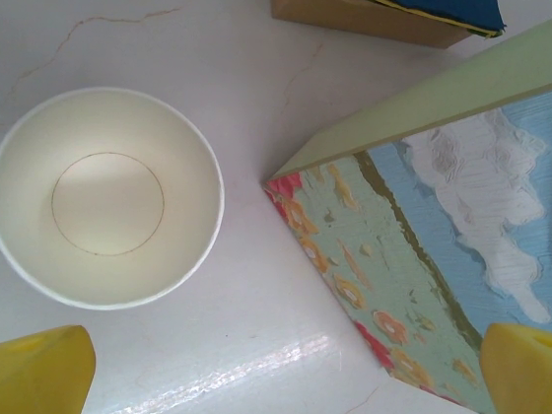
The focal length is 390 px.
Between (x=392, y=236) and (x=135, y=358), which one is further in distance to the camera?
(x=135, y=358)

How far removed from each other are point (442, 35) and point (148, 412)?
1.325 feet

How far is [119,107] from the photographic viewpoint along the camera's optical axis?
0.556 ft

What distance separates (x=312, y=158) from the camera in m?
0.238

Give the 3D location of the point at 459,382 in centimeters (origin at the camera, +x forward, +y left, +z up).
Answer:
(24.5, -11.7, -11.2)

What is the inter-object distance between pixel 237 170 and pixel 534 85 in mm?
215

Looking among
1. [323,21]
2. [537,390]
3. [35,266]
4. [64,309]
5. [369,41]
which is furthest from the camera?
[369,41]

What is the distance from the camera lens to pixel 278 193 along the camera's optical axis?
0.291 metres

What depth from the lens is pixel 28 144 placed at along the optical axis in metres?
0.153

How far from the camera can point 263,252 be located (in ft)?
1.012

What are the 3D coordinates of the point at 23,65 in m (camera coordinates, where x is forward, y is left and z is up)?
(0.241, 0.159, 0.089)

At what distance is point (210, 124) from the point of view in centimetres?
29.3

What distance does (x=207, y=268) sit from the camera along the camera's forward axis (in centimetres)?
28.8

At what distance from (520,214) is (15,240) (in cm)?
18.8

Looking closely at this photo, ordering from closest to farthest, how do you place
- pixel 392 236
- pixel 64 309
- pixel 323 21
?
pixel 392 236 < pixel 64 309 < pixel 323 21

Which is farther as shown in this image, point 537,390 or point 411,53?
point 411,53

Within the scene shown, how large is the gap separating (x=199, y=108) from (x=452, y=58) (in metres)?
0.286

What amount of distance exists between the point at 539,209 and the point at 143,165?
0.205m

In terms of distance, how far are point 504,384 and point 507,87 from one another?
0.308ft

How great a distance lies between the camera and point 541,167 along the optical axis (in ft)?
0.400

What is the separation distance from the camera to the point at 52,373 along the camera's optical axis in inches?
3.17

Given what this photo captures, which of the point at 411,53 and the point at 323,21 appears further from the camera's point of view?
the point at 411,53

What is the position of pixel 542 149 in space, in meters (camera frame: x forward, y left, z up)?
(0.118, -0.083, 0.018)
